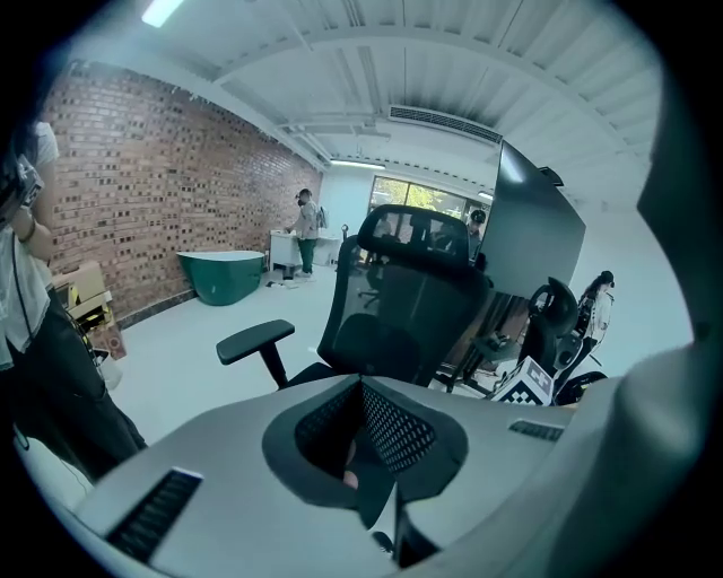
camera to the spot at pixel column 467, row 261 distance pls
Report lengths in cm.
It's 42 centimetres away.
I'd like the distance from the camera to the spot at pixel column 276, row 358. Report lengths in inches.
It's 18 inches away.
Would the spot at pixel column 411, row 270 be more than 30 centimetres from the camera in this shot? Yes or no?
yes
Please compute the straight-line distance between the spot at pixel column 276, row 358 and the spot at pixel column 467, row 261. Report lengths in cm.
Estimated: 61 centimetres.
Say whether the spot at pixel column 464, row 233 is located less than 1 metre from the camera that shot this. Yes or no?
yes
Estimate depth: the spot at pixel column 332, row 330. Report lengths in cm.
It's about 64 centimetres away.
